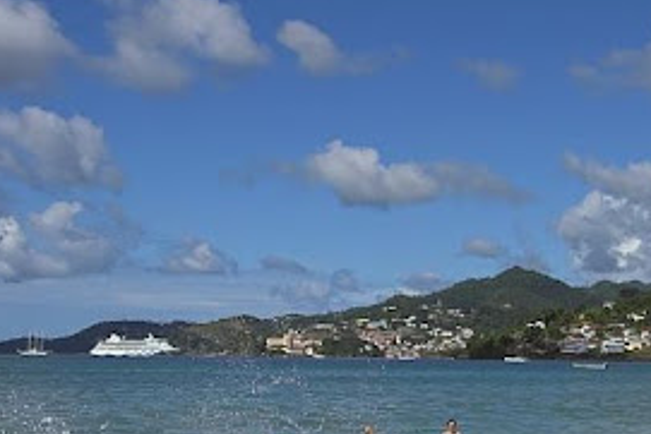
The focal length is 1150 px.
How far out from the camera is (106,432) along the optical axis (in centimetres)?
3096

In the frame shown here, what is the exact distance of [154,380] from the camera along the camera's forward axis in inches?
3142

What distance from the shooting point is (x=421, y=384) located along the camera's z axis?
74.4 metres

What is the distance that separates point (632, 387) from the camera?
7338 cm

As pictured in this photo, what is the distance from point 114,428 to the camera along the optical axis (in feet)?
108

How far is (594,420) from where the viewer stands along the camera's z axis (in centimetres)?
3840

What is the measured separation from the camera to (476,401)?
2045 inches
